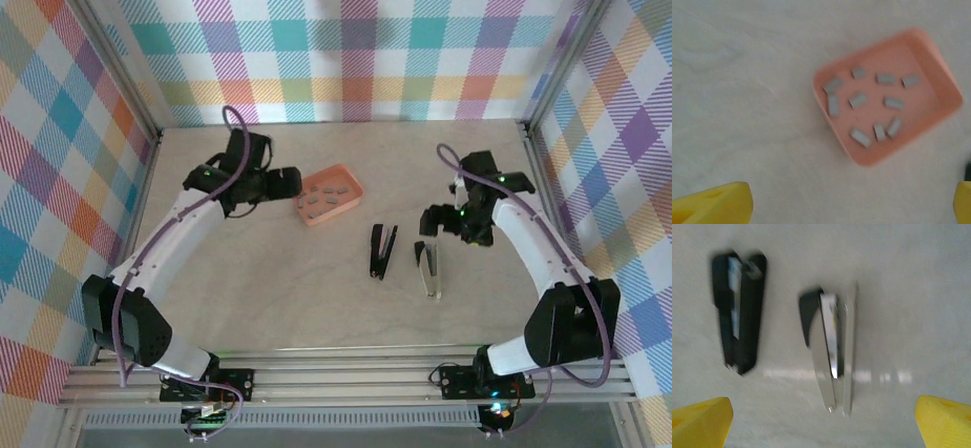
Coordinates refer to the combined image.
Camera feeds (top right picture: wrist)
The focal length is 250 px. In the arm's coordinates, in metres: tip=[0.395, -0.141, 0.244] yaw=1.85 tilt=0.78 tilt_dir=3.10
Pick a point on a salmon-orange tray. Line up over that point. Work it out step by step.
Salmon-orange tray: at (944, 73)
Spot straight below the gripper: (798, 179)
Error right in the picture ≈ 0.191 m
Error up in the picture ≈ 0.139 m
Picture right, in the arm's axes = (cos(yaw), sin(yaw)) = (cos(1.85), sin(1.85)) = (-0.276, 0.961)
Picture up, in the arm's axes = (-sin(yaw), cos(yaw)) = (-0.961, -0.276)
Move = error right × picture right + error up × picture up = 0.191 × (-0.276, 0.961) + 0.139 × (-0.961, -0.276) = (-0.186, 0.145) m
Goal = tip + move = (0.395, -0.141) + (-0.186, 0.145) = (0.209, 0.004) m
Distance to move = √((-0.186)² + 0.145²) = 0.236 m
Lined up already (within 0.02 m)? 0.236 ≥ 0.02, so no
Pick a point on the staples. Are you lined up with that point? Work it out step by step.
Staples: at (858, 100)
Spot straight below the gripper: (798, 179)
Error right in the picture ≈ 0.074 m
Error up in the picture ≈ 0.101 m
Picture right, in the arm's axes = (cos(yaw), sin(yaw)) = (cos(1.85), sin(1.85)) = (-0.276, 0.961)
Picture up, in the arm's axes = (-sin(yaw), cos(yaw)) = (-0.961, -0.276)
Move = error right × picture right + error up × picture up = 0.074 × (-0.276, 0.961) + 0.101 × (-0.961, -0.276) = (-0.117, 0.043) m
Goal = tip + move = (0.395, -0.141) + (-0.117, 0.043) = (0.278, -0.098) m
Distance to move = √((-0.117)² + 0.043²) = 0.125 m
Lined up (within 0.02 m)? 0.125 ≥ 0.02, so no
